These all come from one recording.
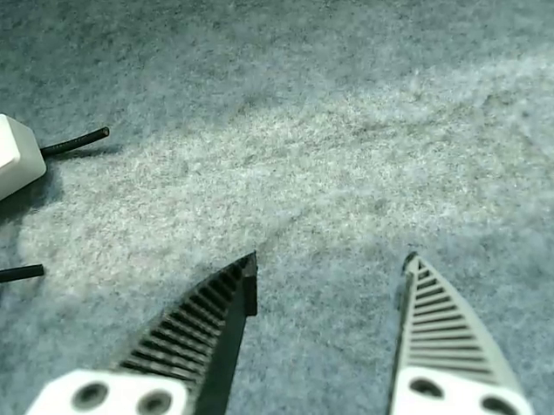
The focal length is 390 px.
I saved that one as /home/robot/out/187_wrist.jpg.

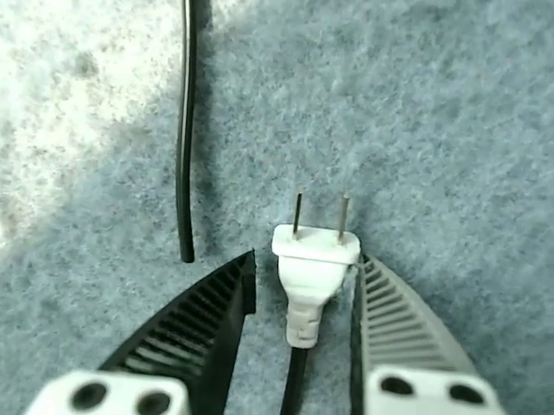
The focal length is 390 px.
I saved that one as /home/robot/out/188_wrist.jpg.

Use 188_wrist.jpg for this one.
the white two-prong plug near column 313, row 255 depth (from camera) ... 11.4 centimeters.
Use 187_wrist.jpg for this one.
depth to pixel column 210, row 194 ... 18.1 centimeters.
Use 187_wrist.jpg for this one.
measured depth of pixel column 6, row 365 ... 16.4 centimeters.
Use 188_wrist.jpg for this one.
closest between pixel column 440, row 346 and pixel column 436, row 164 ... Pixel column 440, row 346.
